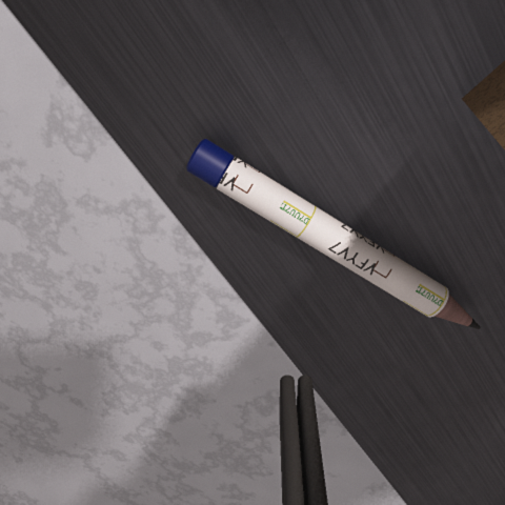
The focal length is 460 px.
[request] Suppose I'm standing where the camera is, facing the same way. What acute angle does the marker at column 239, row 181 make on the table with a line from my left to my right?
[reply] 29 deg
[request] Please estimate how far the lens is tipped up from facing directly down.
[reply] 33 deg
